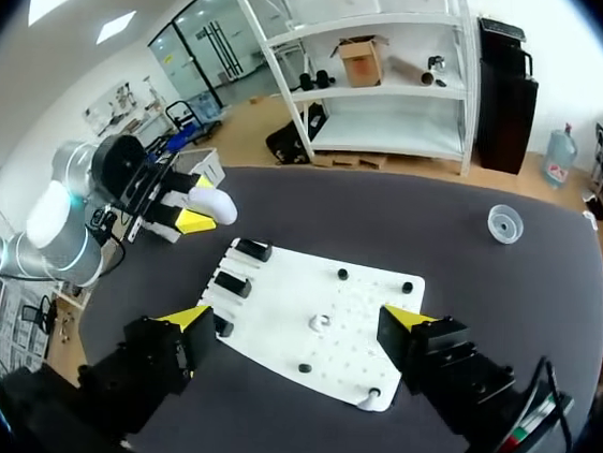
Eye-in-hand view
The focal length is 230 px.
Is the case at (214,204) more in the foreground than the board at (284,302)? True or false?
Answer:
True.
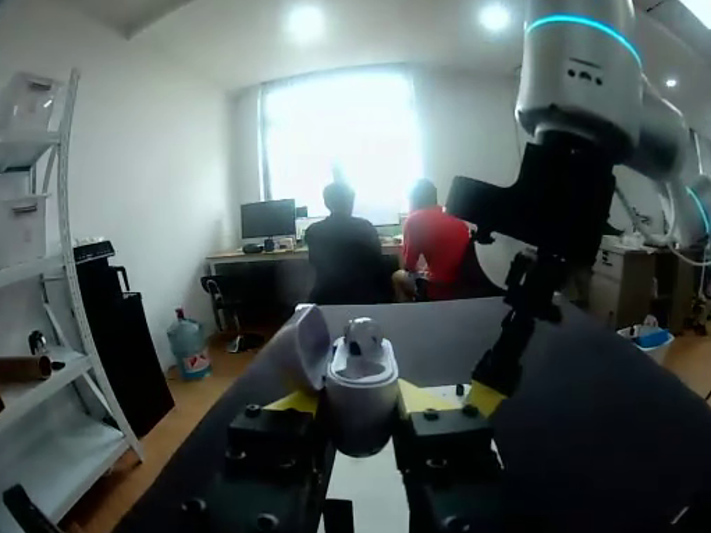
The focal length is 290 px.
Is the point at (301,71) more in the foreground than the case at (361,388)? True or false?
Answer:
False.
